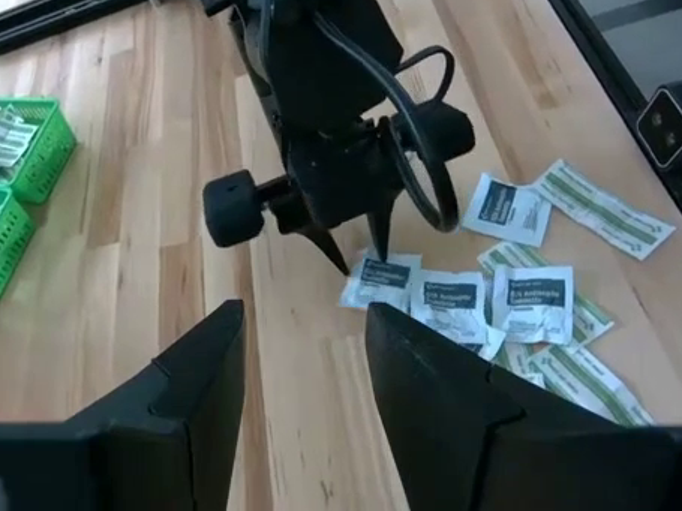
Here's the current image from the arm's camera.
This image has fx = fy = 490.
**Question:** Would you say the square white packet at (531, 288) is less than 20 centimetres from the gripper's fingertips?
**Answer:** no

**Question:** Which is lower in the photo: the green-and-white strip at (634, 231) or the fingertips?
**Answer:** the fingertips

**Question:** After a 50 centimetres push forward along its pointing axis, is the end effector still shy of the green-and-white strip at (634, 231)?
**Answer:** no

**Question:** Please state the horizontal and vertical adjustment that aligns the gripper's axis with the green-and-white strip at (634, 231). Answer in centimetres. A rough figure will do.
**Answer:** right: 25 centimetres, down: 5 centimetres

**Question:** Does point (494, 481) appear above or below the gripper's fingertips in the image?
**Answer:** below

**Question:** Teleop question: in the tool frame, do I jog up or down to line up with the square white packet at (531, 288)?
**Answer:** down

